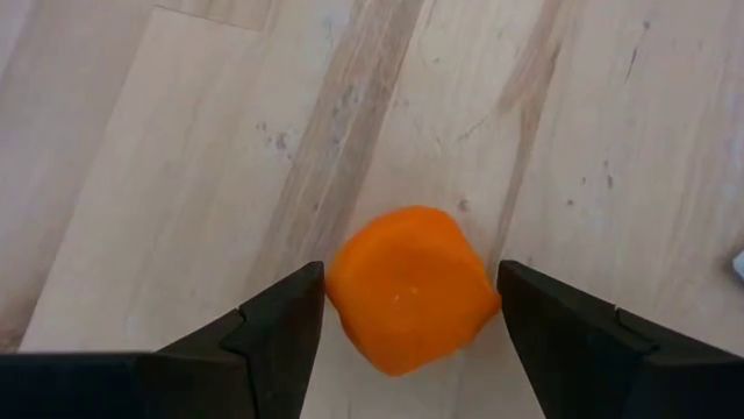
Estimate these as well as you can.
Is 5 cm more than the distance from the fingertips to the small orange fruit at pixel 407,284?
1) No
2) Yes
2)
